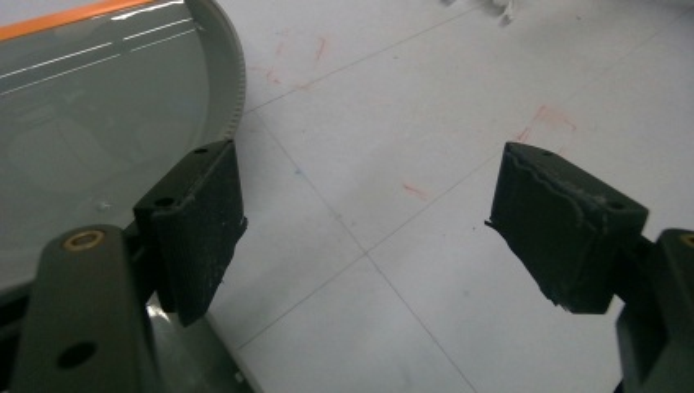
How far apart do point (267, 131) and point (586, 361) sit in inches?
6.95

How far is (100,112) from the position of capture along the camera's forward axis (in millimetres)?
165

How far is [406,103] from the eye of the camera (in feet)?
0.654

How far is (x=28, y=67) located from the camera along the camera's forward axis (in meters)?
0.168

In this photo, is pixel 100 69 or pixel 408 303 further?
pixel 100 69

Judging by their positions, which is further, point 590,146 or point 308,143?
point 590,146

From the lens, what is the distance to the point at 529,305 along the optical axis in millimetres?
157

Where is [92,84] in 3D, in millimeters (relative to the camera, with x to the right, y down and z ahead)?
(-123, -54, 171)

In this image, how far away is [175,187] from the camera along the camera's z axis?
7.7cm

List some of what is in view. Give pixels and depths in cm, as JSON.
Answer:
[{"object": "dustpan", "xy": [90, 107], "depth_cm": 16.5}]

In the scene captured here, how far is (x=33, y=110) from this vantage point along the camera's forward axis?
0.520 ft

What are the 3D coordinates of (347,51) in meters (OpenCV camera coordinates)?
(0.002, -0.086, 0.211)

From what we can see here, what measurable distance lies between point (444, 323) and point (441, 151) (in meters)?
0.088

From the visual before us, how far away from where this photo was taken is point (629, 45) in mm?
263

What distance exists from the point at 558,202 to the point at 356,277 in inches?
3.50

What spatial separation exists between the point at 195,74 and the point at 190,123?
0.032 meters

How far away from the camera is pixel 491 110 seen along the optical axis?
0.683 ft

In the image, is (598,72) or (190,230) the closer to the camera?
(190,230)
